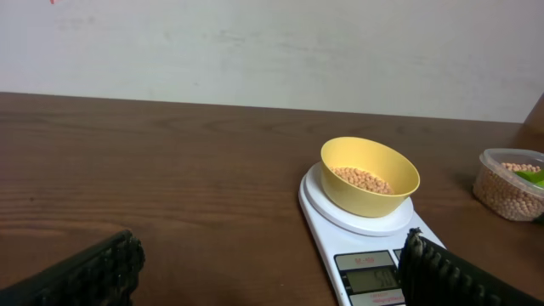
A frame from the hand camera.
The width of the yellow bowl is 11.2 cm.
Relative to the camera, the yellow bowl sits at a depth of 38.4 cm.
